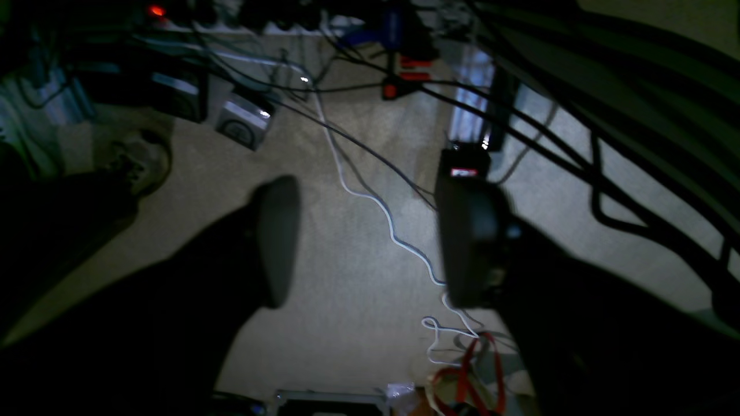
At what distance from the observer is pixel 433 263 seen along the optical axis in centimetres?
85.5

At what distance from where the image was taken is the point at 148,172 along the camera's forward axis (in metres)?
0.758

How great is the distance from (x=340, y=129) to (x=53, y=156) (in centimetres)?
73.2

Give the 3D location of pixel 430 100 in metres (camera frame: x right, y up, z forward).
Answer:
(0.108, 0.220, 0.625)

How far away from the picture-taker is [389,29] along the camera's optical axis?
468 mm

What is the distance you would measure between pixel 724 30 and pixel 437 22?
20.69 inches

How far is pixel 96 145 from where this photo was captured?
74.1cm

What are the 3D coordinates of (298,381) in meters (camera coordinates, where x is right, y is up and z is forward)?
(-0.297, -0.648, 1.190)

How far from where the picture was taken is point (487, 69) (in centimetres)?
52.4

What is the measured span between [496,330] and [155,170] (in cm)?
103.0

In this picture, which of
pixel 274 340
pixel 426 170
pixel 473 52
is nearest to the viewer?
pixel 473 52

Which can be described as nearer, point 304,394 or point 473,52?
point 473,52

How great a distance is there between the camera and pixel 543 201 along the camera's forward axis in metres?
0.735

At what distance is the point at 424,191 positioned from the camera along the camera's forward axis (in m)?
0.737

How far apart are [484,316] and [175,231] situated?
92.1 centimetres

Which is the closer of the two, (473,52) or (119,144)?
(473,52)

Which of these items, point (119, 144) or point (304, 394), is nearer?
point (119, 144)

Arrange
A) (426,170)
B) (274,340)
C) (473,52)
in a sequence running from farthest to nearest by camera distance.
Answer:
(274,340)
(426,170)
(473,52)

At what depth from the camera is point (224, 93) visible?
2.138ft

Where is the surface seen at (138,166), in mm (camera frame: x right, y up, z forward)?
(-572, 109, 750)

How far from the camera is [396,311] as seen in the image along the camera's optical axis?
95.3cm

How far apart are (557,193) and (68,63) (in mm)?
1027

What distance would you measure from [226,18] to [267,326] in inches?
34.83
